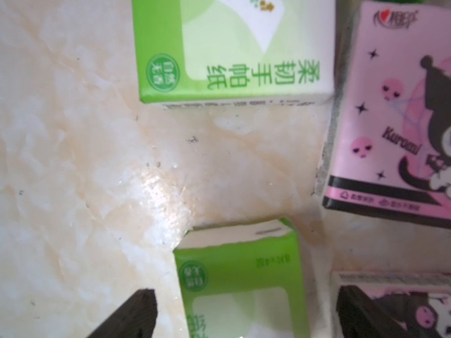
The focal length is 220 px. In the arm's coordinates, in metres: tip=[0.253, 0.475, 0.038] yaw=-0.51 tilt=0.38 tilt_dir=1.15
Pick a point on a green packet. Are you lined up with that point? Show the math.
Green packet: at (243, 314)
Where the gripper would land: (243, 307)
Error right in the picture ≈ 0.000 m
Error up in the picture ≈ 0.000 m
Picture right, in the arm's axes = (cos(yaw), sin(yaw)) = (cos(-0.51), sin(-0.51)) = (0.873, -0.488)
Picture up, in the arm's axes = (-sin(yaw), cos(yaw)) = (0.488, 0.873)
Move = error right · picture right + error up · picture up = 0.000 · (0.873, -0.488) + 0.000 · (0.488, 0.873) = (0.000, 0.000) m
New position = tip + move = (0.253, 0.475) + (0.000, 0.000) = (0.253, 0.475) m
Length of the move = √(0.000² + 0.000²) = 0.000 m
Lined up (within 0.02 m)? 0.000 < 0.02, so yes
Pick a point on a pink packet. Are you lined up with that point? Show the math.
Pink packet: at (440, 320)
Where the gripper would land: (243, 307)
Error right in the picture ≈ 0.082 m
Error up in the picture ≈ -0.003 m
Picture right, in the arm's axes = (cos(yaw), sin(yaw)) = (cos(-0.51), sin(-0.51)) = (0.873, -0.488)
Picture up, in the arm's axes = (-sin(yaw), cos(yaw)) = (0.488, 0.873)
Move = error right · picture right + error up · picture up = 0.082 · (0.873, -0.488) + (-0.003) · (0.488, 0.873) = (0.070, -0.043) m
New position = tip + move = (0.253, 0.475) + (0.070, -0.043) = (0.323, 0.432) m
Length of the move = √(0.070² + (-0.043)²) = 0.082 m
Lined up (within 0.02 m)? 0.082 ≥ 0.02, so no
